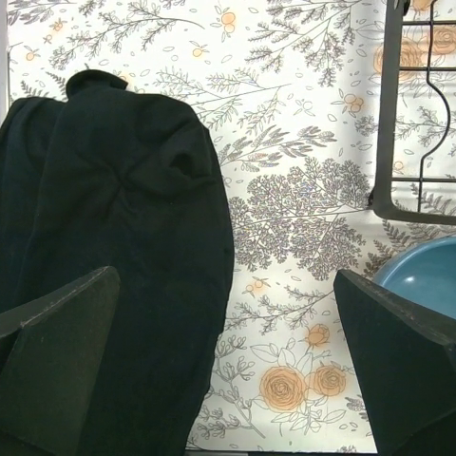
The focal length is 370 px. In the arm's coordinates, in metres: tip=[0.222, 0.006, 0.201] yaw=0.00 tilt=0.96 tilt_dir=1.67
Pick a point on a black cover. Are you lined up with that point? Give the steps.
Black cover: at (114, 238)
Spot straight below the gripper: (256, 267)
Offset right in the image ≈ -0.127 m
Offset up in the image ≈ 0.025 m
Image right, in the arm's axes = (cos(yaw), sin(yaw)) = (cos(0.00), sin(0.00)) = (1.000, 0.000)
Image up, in the arm's axes = (-sin(yaw), cos(yaw)) = (0.000, 1.000)
Move = offset right * image right + offset up * image up = -0.127 * (1.000, 0.000) + 0.025 * (0.000, 1.000) = (-0.127, 0.025) m
New position = tip + move = (0.222, 0.006) + (-0.127, 0.025) = (0.095, 0.031) m
Distance to move = sqrt((-0.127)^2 + 0.025^2) = 0.129 m
Lined up (within 0.02 m)? 0.129 >= 0.02, so no
